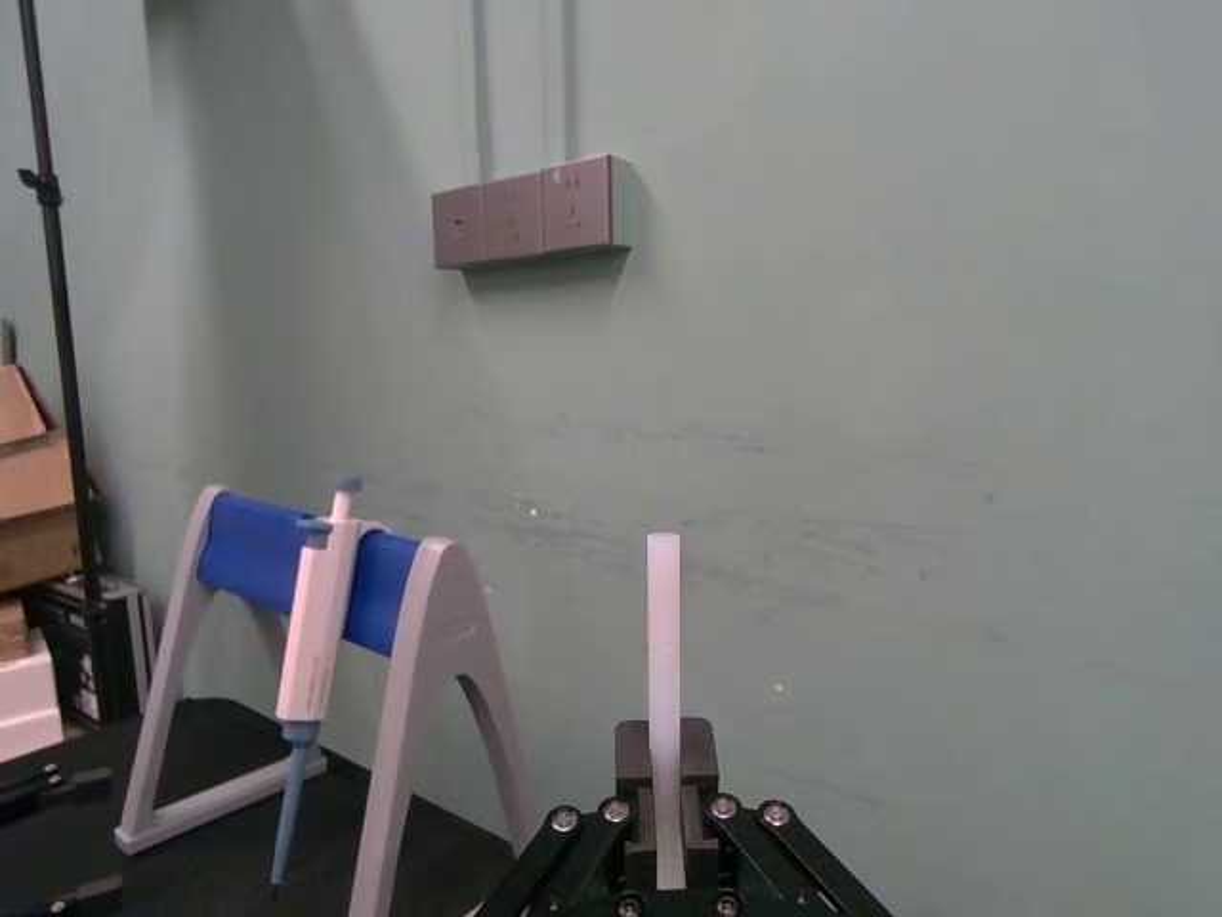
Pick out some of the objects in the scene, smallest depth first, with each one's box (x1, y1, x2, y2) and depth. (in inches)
- white and blue pipette stand: [115, 481, 533, 917]; 17.5 in
- white and blue pipette: [271, 478, 365, 892]; 17.6 in
- purple wall socket: [542, 157, 615, 252]; 29.6 in
- purple wall socket: [483, 172, 542, 262]; 31.8 in
- purple wall socket: [432, 185, 485, 269]; 33.7 in
- black plastic part: [19, 168, 63, 208]; 37.2 in
- white box: [0, 707, 63, 760]; 56.1 in
- white box: [0, 629, 57, 724]; 56.7 in
- brown cardboard box: [0, 600, 29, 663]; 57.5 in
- brown cardboard box: [0, 365, 80, 592]; 60.9 in

